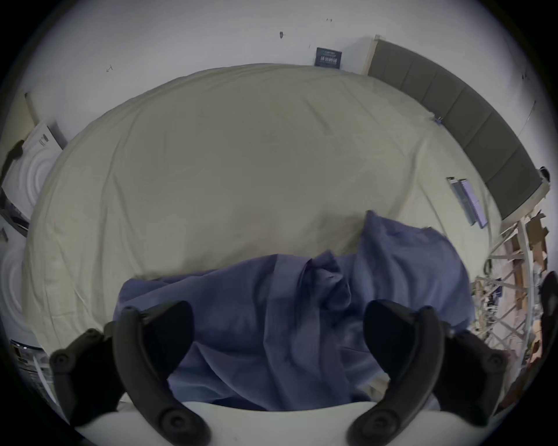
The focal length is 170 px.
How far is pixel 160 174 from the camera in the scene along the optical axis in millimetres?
204

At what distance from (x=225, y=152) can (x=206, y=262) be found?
0.17 metres

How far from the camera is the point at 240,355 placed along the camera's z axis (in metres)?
0.12

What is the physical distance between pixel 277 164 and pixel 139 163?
0.803 feet

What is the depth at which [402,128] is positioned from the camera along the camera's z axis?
14.01 inches

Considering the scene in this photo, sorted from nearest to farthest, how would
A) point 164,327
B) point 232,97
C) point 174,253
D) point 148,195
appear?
point 164,327, point 174,253, point 148,195, point 232,97

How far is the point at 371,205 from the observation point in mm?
221

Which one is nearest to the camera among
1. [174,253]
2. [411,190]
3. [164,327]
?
[164,327]

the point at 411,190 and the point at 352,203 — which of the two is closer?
the point at 352,203

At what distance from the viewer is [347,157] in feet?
0.84

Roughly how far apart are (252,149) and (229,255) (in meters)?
0.17

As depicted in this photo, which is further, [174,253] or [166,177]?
[166,177]

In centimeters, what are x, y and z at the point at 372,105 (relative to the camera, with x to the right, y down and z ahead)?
(30.1, -38.2, 39.0)

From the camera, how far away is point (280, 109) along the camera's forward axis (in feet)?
0.99

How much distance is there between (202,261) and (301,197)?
0.14 meters

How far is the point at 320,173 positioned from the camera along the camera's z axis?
0.23 meters

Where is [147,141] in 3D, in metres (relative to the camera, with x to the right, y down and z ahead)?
(-0.265, -0.166, 0.235)

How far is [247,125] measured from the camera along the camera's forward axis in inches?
10.37

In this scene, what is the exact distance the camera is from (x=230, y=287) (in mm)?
143

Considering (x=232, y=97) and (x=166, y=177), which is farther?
(x=232, y=97)

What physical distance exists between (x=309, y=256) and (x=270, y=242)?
46 mm

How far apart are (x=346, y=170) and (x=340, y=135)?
0.10m

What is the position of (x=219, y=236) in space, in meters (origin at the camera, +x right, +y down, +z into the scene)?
(-0.067, 0.014, 0.177)
